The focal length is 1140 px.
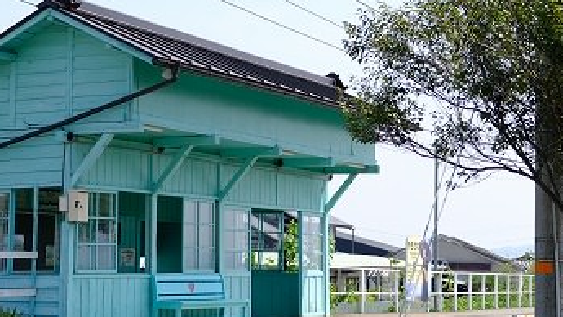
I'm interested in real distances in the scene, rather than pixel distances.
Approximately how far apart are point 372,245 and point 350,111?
2110 inches

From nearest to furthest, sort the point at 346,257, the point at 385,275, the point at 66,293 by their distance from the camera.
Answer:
the point at 66,293, the point at 385,275, the point at 346,257

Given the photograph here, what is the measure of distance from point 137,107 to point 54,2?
2.10m

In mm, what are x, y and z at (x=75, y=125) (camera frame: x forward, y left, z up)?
(16339, 2944, 480)

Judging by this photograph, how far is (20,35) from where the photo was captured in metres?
17.0

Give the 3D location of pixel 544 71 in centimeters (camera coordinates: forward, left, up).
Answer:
(1027, -239, 79)

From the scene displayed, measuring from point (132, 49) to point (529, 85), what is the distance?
22.6ft

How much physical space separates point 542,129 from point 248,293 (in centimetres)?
978

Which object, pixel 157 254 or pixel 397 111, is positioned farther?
pixel 157 254

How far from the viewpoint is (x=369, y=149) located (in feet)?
73.3

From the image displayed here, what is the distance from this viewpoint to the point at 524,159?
36.0 feet

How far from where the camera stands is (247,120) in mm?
18433

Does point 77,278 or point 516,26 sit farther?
point 77,278

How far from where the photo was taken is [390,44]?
36.3ft

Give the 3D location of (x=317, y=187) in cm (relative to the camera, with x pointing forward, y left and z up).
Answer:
(2222, -70, -56)

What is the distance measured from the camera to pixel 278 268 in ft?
70.8

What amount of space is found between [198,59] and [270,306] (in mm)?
5934

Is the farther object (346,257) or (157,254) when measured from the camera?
(346,257)

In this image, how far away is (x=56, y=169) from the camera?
16.5m

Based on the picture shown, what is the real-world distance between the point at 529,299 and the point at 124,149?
19244 millimetres

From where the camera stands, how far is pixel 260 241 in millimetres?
20879

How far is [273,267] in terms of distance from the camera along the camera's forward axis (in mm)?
21509

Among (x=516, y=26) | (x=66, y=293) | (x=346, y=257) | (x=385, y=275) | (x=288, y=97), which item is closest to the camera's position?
(x=516, y=26)
